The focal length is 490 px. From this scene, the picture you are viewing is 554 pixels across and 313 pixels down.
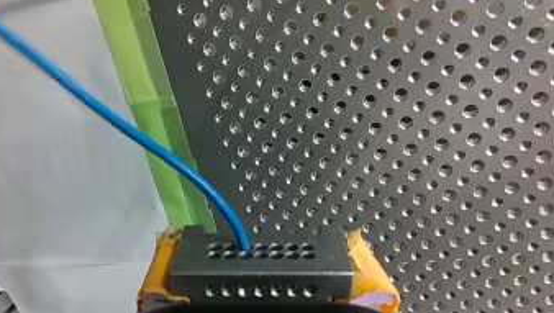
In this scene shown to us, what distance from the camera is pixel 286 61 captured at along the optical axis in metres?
0.342

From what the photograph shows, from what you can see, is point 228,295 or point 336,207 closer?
point 228,295

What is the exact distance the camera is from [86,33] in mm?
368

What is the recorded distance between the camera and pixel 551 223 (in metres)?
0.351

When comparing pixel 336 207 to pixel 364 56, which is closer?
pixel 364 56

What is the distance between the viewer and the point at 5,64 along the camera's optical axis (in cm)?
40.0

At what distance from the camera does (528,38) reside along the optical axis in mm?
307

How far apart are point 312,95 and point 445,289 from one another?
188 millimetres

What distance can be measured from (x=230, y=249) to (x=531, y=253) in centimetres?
32.0

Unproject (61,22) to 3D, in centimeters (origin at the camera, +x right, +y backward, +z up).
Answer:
(-16.1, -36.8, 10.0)

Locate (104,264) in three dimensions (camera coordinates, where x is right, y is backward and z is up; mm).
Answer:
(-174, -483, -109)

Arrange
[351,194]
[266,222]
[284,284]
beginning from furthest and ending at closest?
[266,222], [351,194], [284,284]

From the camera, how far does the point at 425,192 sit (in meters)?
0.361

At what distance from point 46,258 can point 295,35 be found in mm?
367

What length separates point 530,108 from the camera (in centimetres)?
32.2

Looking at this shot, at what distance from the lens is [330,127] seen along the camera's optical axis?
0.357 m

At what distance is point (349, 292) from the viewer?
0.358 feet

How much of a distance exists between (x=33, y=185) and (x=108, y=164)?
3.93 inches

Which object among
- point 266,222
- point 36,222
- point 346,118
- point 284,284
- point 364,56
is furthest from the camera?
point 36,222

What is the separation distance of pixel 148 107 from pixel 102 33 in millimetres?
62

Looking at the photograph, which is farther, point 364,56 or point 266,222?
point 266,222

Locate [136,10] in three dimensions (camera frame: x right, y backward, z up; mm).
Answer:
(-99, -350, 102)

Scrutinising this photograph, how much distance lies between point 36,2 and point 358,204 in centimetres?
28.3
